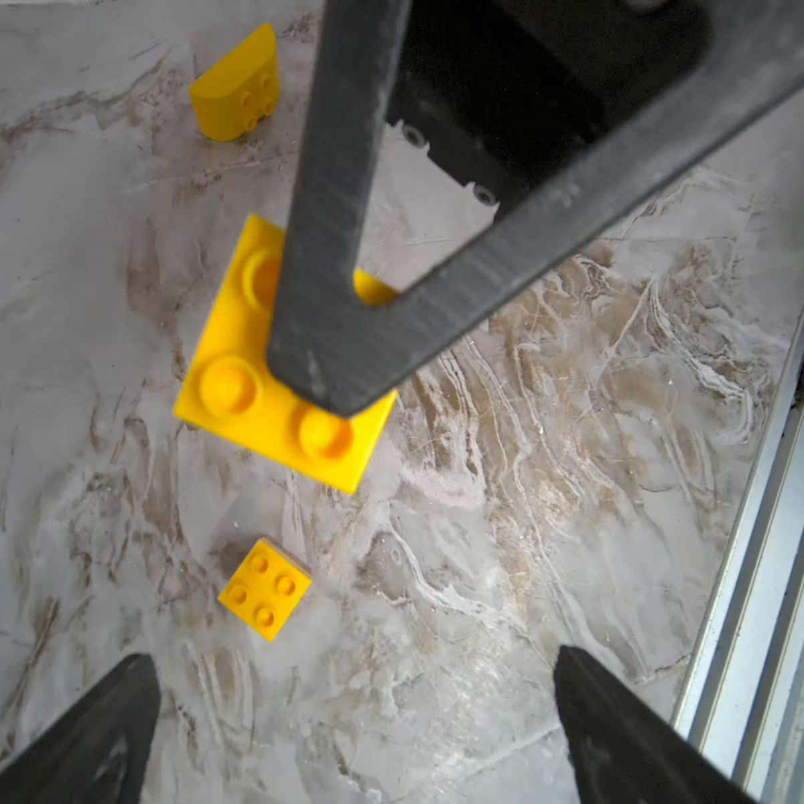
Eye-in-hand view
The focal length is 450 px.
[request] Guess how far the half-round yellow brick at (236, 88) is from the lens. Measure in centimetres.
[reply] I'd say 26.3 centimetres.
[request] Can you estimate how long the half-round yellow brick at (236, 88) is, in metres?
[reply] Roughly 0.060 metres at its longest.
